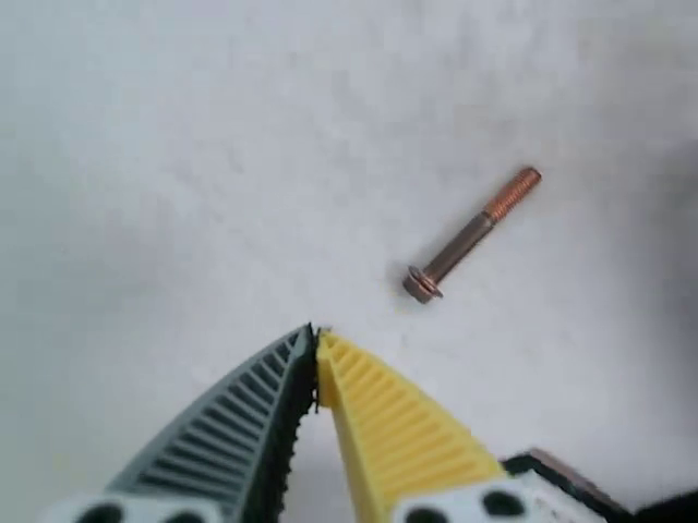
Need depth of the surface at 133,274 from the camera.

It's about 9.3 in away.

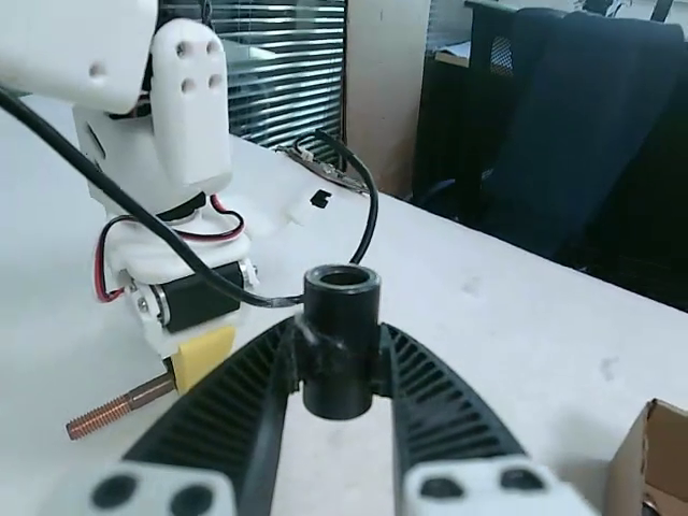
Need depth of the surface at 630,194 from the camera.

It's about 19.9 in away.

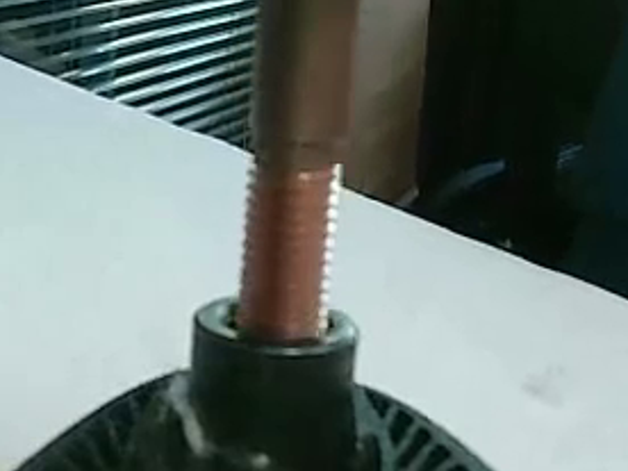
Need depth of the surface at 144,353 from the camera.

It's about 14.5 in away.

